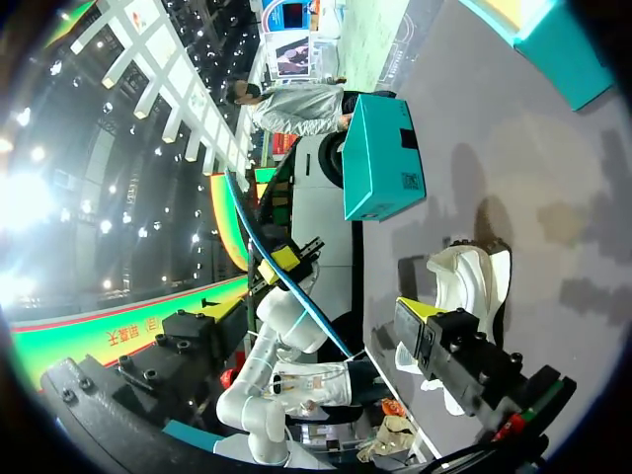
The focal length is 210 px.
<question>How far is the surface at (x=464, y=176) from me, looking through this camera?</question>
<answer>0.303 meters</answer>
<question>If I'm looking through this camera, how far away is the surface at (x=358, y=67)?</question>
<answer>3.205 meters</answer>
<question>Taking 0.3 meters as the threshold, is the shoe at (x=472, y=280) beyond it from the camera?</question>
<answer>no</answer>
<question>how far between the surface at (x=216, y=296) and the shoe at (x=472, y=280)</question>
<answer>7.634 meters</answer>
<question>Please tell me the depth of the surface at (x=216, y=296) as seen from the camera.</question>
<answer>6.392 meters</answer>
